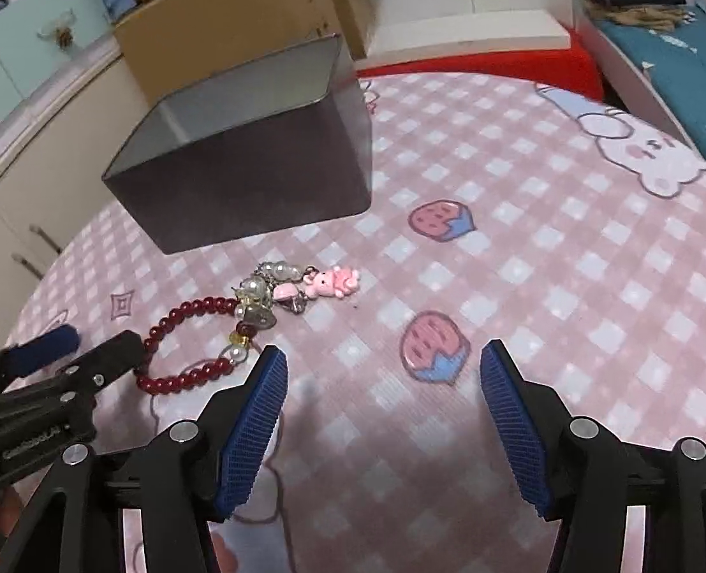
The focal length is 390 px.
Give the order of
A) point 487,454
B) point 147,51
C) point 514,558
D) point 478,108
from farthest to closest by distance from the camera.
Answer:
point 147,51 → point 478,108 → point 487,454 → point 514,558

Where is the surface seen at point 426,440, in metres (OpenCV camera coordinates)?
(0.025, 0.055, 0.131)

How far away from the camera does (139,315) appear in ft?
0.70

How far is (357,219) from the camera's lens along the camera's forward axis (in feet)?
0.67

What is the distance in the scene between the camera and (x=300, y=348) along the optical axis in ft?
0.55

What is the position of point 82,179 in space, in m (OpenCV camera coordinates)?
(-0.608, -0.223, 0.705)

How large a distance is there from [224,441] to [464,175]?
17.6cm

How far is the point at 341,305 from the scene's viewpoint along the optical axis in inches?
6.89

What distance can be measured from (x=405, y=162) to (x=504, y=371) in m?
0.15

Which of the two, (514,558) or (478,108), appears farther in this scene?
(478,108)

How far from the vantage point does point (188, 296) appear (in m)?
0.21

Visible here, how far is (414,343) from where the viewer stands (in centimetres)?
15.4

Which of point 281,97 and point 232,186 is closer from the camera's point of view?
point 232,186

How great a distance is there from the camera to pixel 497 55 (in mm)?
963

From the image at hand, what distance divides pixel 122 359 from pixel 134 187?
9.3 cm

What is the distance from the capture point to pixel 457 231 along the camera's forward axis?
7.05 inches

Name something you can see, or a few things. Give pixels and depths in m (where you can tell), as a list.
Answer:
- dark red bead bracelet [183,315]
- red cushion [489,56]: 0.971 m
- open grey metal tin [252,179]: 0.187 m

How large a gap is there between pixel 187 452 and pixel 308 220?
15.5 centimetres
